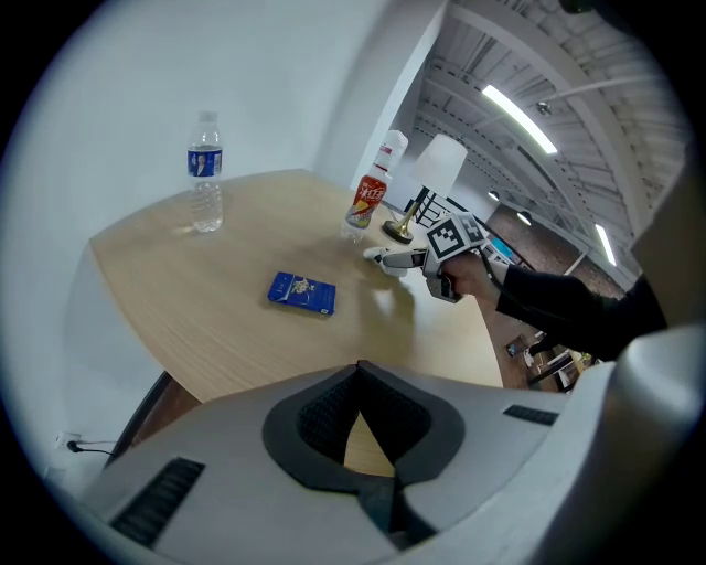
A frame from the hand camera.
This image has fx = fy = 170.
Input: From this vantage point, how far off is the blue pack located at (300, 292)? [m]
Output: Approximately 0.255 metres.
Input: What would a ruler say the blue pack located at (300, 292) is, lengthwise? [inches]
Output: Approximately 4.1 inches.
